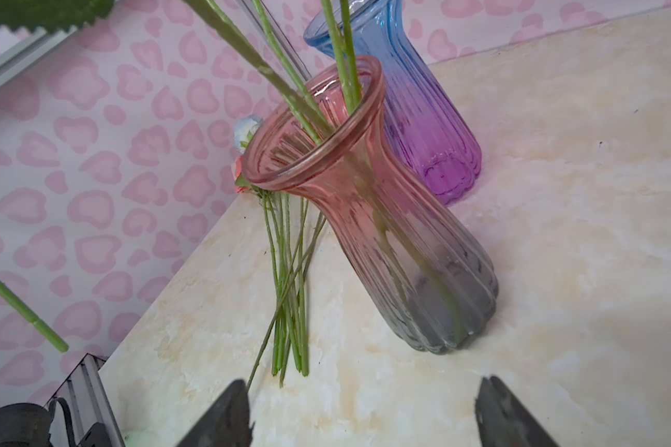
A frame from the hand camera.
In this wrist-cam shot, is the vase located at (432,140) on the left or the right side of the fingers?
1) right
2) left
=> 1)
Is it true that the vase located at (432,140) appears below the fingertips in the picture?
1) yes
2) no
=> 2)
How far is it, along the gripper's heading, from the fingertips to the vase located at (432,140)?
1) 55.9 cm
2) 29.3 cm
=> 2)
